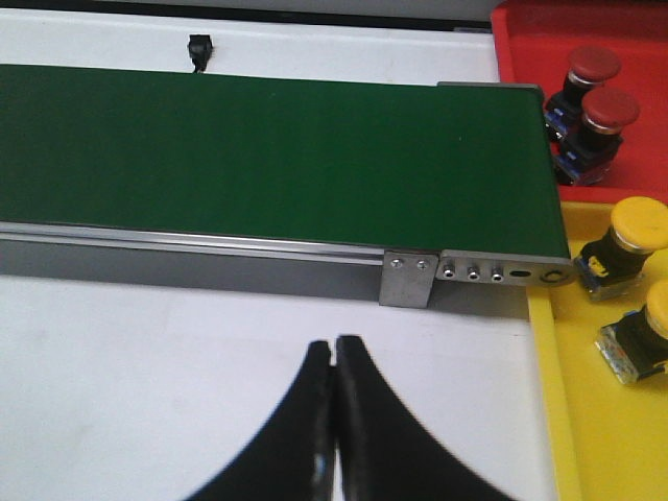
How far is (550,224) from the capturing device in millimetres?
315

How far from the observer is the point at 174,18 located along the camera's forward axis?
562mm

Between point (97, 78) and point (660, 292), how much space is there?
408 millimetres

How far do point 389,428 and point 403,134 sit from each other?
30.7cm

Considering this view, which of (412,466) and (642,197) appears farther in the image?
(642,197)

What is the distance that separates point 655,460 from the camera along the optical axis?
30.2cm

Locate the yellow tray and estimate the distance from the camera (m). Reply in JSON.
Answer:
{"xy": [553, 419], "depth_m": 0.293}

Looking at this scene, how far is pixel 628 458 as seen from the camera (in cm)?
30.4

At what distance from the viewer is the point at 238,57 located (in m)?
0.523

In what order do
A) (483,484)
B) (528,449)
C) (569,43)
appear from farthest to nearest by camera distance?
(569,43) → (528,449) → (483,484)

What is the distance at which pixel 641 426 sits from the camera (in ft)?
1.029

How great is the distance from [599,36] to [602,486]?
427mm

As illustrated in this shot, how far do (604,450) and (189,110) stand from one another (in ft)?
1.157

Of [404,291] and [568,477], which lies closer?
[568,477]

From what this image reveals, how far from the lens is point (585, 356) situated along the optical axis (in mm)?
339

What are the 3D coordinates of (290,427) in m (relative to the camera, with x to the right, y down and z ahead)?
(-0.006, 0.028, 0.078)

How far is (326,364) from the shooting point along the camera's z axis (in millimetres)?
98

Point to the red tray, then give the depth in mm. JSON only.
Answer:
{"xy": [522, 43], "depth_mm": 524}

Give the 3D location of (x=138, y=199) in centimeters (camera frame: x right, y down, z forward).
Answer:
(-12.4, -2.5, 33.3)
